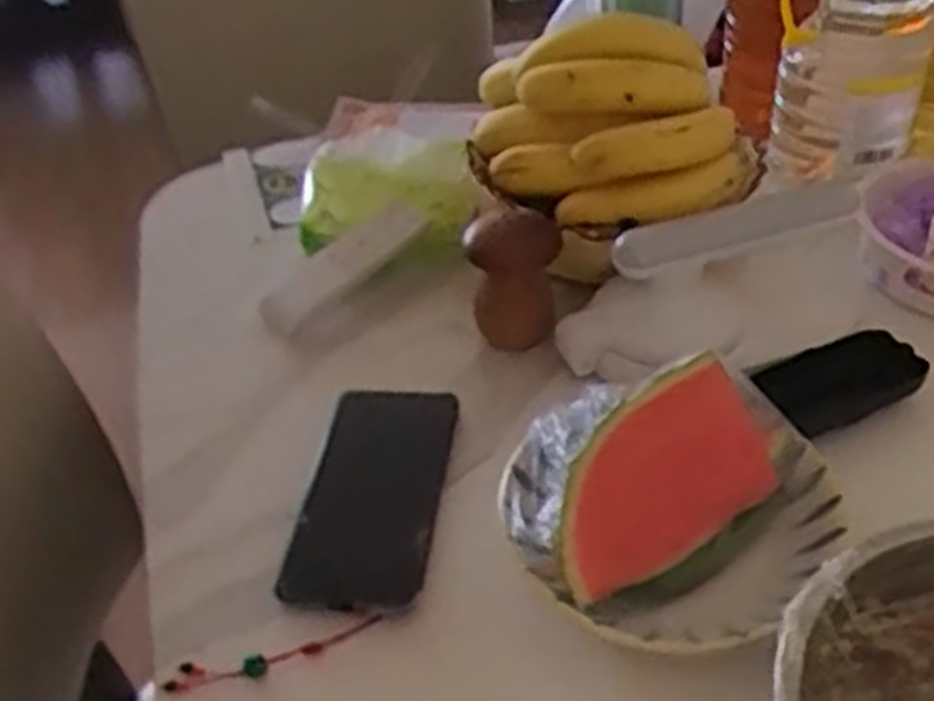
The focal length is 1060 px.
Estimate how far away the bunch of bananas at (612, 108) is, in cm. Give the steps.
Opposite edges: (470, 152), (752, 154)
Physical size across the line of sight ≈ 19.2 cm
Apparent size = √((752 − 470)² + (154 − 152)²) = 282 px
Distance from the camera = focal length × physical size ÷ apparent size = 1060 × 19.2 ÷ 282 = 72.2 cm
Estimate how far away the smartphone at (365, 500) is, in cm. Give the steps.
Opposite edges: (391, 392), (343, 611)
Physical size across the line of sight ≈ 13.0 cm
Apparent size = √((391 − 343)² + (611 − 392)²) = 224 px
Distance from the camera = focal length × physical size ÷ apparent size = 1060 × 13.0 ÷ 224 = 61.5 cm
